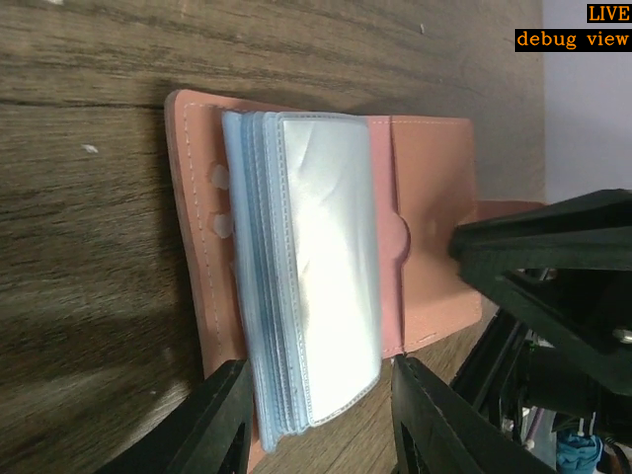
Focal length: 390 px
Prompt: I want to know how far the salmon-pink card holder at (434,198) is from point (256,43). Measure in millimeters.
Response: 99

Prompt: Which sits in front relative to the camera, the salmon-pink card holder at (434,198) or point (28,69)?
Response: point (28,69)

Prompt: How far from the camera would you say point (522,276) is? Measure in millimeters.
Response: 163

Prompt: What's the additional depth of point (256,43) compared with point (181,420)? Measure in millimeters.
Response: 56

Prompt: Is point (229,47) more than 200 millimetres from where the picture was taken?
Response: Nope.

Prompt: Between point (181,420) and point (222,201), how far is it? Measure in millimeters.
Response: 55

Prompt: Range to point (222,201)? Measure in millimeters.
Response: 101

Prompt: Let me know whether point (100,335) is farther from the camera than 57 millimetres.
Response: Yep.

